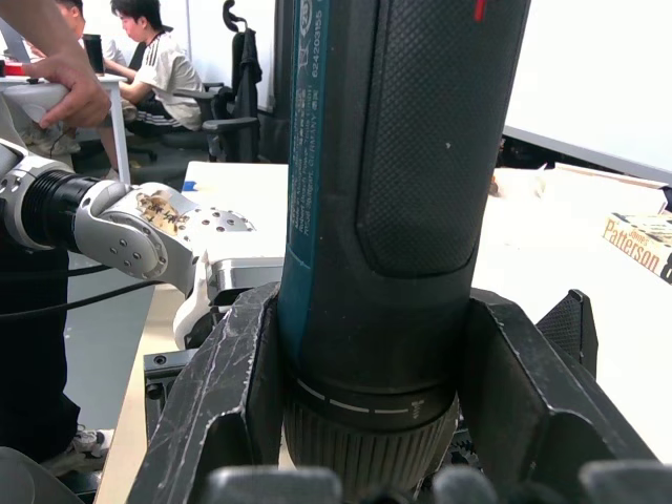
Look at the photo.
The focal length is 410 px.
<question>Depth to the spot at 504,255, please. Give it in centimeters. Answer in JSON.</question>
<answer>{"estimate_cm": 47.4}</answer>
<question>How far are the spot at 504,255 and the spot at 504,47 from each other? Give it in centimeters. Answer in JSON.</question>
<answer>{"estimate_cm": 44.7}</answer>
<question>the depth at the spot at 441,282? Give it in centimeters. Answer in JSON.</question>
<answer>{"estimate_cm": 6.9}</answer>
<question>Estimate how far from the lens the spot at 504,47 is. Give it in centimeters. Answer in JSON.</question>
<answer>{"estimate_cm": 5.9}</answer>
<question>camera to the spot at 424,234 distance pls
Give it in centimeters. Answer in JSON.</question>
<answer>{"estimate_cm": 6.4}</answer>
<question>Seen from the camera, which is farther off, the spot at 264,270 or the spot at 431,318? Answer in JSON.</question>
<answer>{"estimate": "spot at 264,270"}</answer>
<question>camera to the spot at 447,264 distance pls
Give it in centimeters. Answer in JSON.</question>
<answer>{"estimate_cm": 6.8}</answer>
